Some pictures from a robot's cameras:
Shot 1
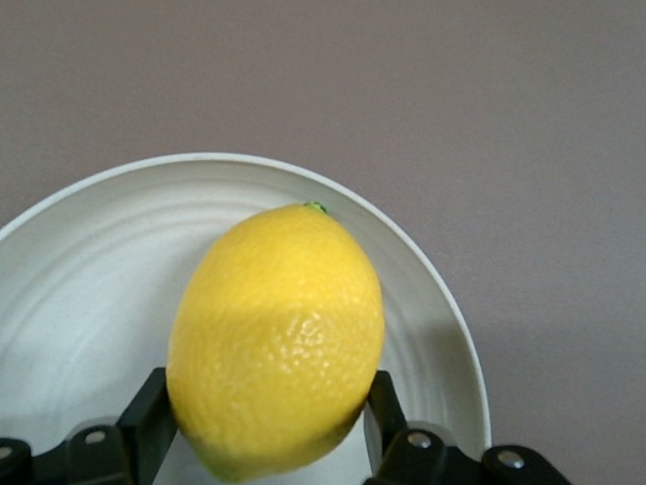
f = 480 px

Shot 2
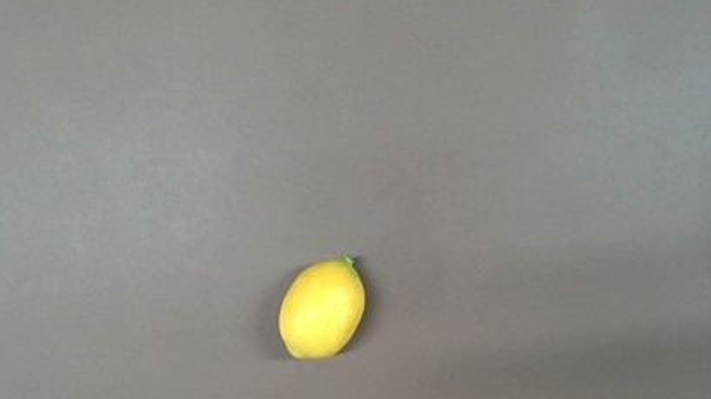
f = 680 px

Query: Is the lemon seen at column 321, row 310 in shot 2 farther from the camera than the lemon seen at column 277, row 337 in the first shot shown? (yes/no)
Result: yes
